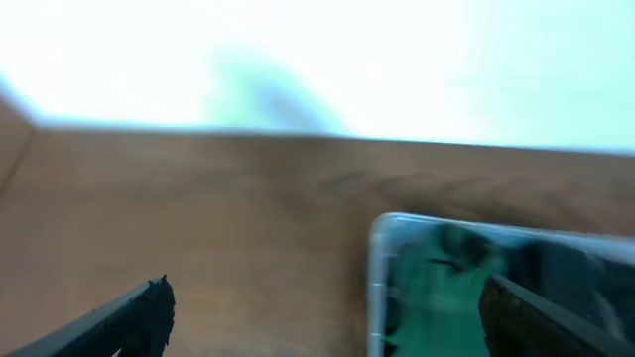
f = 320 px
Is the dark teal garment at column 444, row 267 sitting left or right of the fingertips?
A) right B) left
A
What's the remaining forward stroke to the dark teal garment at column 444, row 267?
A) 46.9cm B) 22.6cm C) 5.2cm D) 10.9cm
B
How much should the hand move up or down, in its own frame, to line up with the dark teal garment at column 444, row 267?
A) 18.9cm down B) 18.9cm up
A
